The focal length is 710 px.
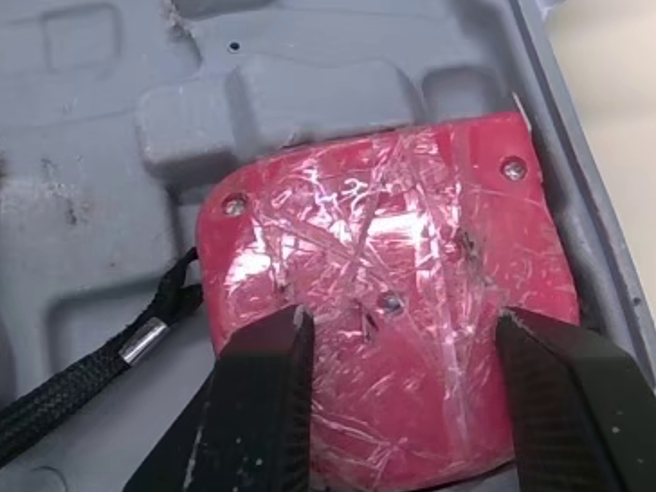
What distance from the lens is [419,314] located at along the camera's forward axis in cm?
10.4

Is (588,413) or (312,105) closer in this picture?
(588,413)

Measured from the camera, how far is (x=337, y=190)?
0.11m

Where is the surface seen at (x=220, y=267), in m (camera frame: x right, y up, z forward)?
(-0.017, -0.003, 0.109)

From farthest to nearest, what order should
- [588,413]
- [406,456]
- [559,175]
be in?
[559,175]
[406,456]
[588,413]

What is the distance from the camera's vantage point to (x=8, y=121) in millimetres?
129

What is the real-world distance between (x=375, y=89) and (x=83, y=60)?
2.19 inches

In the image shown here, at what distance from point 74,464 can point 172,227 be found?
4.2cm

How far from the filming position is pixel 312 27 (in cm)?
13.4

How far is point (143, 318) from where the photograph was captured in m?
0.12

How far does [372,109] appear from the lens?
0.12 meters

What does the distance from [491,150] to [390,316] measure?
33 mm

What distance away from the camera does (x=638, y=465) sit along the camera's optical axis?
6.1 cm

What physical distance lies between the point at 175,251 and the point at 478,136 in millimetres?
55

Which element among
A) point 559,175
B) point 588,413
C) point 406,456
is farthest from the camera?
point 559,175

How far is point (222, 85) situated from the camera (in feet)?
0.41

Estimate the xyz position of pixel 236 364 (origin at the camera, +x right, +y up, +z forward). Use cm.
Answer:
(-1.0, -1.3, 7.7)

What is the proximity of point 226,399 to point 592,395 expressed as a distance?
0.04 metres

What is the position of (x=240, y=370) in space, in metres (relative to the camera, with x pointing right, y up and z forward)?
(-0.010, -0.014, 0.076)

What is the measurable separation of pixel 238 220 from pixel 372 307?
0.082 feet

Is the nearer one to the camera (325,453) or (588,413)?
(588,413)

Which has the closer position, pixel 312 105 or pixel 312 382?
pixel 312 382

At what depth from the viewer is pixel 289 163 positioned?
11.3 centimetres
